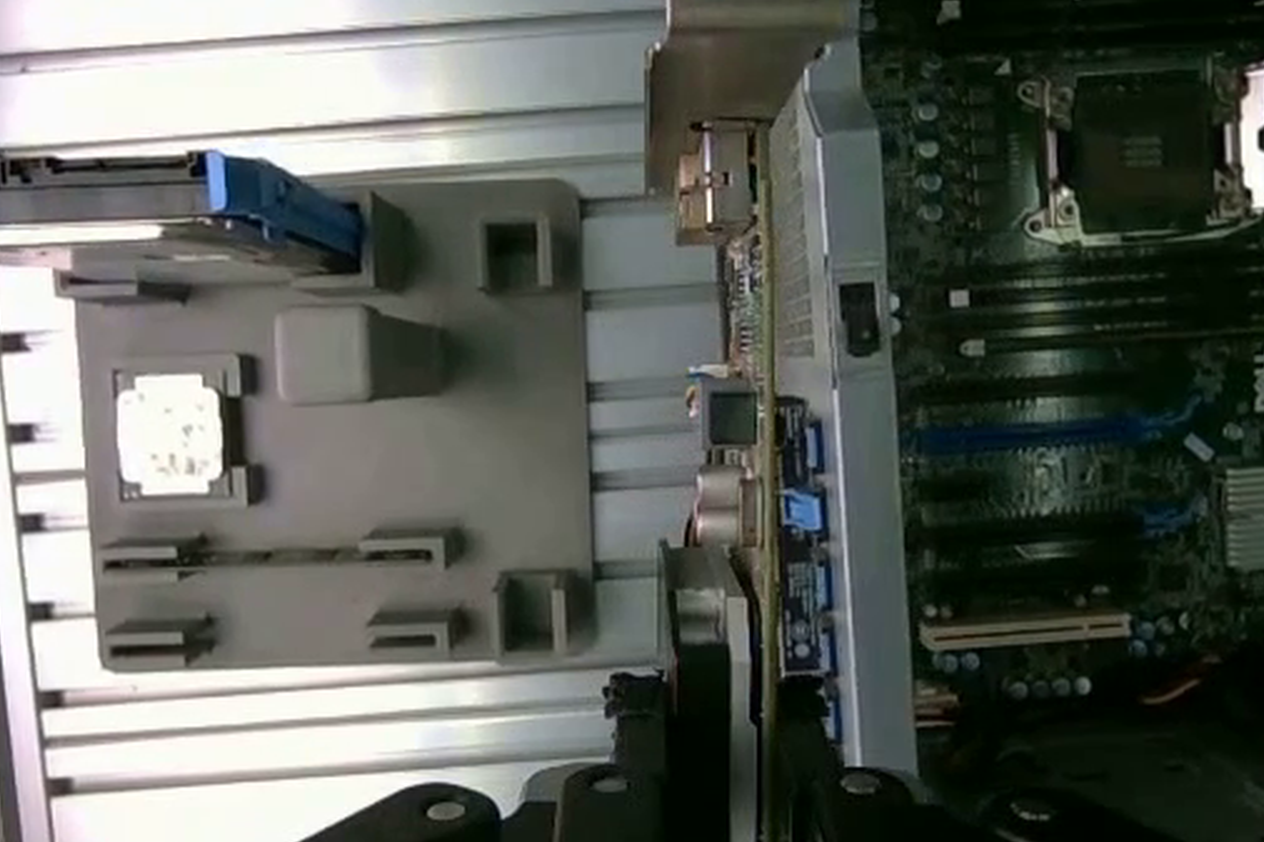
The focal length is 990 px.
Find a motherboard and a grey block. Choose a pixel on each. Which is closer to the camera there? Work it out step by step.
Motherboard: at (1177, 221), depth ≈ 41.3 cm
Grey block: at (340, 351), depth ≈ 28.6 cm
Compare the depths: 28.6 < 41.3
Closer: grey block
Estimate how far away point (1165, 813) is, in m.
0.335
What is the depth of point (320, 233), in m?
0.344
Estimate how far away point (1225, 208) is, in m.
0.410
